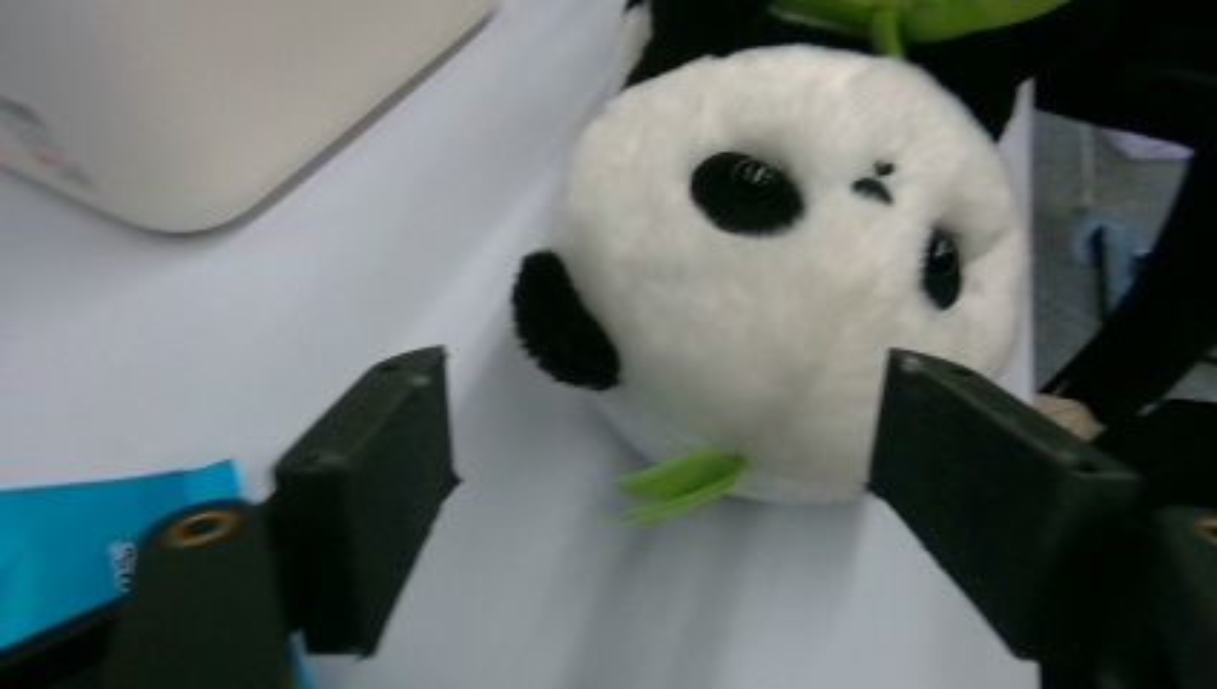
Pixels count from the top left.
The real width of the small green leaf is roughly 0.4 in.
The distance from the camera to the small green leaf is 6.0 in.
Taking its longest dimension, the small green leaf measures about 1.1 in.
